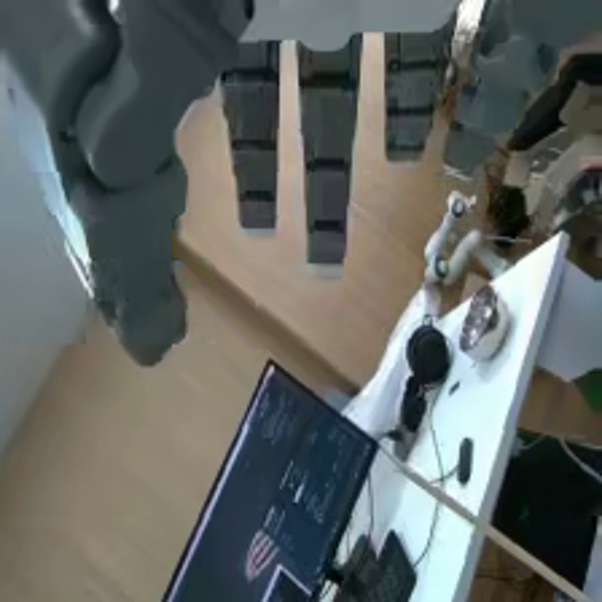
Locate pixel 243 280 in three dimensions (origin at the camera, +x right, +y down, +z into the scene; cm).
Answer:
(-44.7, -10.2, 268.0)

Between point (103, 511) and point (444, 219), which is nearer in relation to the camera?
point (103, 511)

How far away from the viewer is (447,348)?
93.5cm

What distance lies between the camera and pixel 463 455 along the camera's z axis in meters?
0.66

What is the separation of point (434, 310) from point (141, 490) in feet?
7.41

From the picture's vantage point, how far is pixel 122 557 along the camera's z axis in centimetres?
240.5

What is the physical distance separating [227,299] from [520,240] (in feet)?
7.30

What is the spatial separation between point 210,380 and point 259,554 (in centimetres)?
187.1

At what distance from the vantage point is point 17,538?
7.947ft

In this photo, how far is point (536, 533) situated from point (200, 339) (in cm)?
230.7

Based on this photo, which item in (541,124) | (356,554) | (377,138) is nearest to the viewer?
(356,554)

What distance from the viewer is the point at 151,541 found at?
2.43 m

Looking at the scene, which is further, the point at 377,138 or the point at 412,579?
the point at 377,138

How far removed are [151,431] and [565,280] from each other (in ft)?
8.39

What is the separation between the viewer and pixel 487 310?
29.11 inches

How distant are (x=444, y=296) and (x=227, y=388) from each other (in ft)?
5.53

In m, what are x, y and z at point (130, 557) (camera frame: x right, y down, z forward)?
(-1.150, 1.283, 2.407)

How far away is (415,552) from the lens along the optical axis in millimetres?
697

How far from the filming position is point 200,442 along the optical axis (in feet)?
8.48

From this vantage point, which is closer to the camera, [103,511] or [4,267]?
[4,267]

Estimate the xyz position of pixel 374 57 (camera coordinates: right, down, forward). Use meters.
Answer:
(0.657, -1.709, 3.434)

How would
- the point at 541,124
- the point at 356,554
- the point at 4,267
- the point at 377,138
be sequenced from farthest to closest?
1. the point at 377,138
2. the point at 541,124
3. the point at 4,267
4. the point at 356,554

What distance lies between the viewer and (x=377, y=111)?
3239 mm
